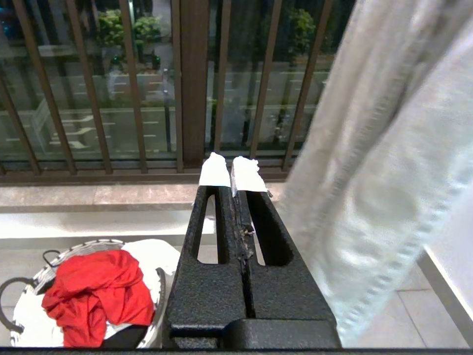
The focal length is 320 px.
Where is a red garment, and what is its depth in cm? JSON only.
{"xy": [98, 292], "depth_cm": 70.9}
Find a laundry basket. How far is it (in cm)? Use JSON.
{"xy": [36, 284], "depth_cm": 83.3}
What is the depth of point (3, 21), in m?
0.794
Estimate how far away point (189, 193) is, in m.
1.126
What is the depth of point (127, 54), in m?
0.862
